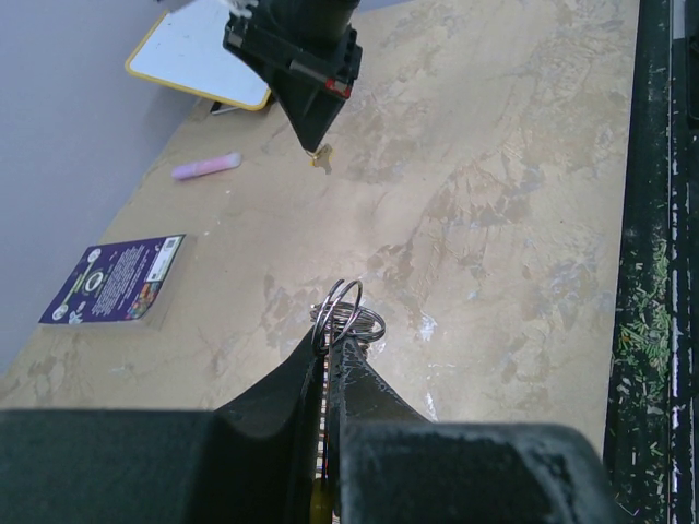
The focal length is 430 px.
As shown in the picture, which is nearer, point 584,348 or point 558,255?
point 584,348

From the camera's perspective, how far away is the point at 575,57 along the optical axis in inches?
18.94

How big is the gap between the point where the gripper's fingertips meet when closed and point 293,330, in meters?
0.285

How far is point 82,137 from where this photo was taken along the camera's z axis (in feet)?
2.105

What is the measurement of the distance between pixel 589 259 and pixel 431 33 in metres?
0.437

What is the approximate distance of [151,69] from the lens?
626mm

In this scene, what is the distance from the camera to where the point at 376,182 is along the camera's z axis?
494 millimetres

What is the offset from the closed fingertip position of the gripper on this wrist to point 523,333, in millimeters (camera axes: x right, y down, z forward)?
(143, 29, 189)

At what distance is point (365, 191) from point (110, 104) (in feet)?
1.562

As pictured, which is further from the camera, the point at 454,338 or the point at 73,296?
the point at 73,296

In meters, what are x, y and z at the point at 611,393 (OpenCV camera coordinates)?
(0.183, 0.091, 0.300)

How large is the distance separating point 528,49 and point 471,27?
10.9 centimetres

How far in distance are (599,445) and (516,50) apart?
0.462m

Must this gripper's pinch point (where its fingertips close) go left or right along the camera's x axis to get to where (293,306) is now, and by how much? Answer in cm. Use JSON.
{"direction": "left", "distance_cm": 5.6}

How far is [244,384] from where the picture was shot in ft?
1.353

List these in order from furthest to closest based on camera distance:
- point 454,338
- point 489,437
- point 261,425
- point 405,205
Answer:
point 405,205 > point 454,338 > point 261,425 > point 489,437

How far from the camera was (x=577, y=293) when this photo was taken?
33.9cm

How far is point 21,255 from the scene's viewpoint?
58.6cm

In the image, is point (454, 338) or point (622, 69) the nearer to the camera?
point (454, 338)

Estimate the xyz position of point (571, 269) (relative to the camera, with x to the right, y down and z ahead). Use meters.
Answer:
(0.180, 0.003, 0.351)

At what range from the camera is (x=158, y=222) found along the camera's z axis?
62.6 centimetres

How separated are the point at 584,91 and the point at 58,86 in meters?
0.696

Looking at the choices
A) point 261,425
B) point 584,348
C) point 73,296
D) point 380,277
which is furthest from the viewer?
point 73,296

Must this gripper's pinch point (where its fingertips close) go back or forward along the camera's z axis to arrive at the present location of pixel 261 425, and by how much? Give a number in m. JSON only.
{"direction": "back", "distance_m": 0.081}

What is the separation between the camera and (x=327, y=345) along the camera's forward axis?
0.130m

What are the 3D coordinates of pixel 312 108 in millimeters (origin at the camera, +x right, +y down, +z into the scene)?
(-36, -133, 358)

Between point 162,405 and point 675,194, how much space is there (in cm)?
51.7
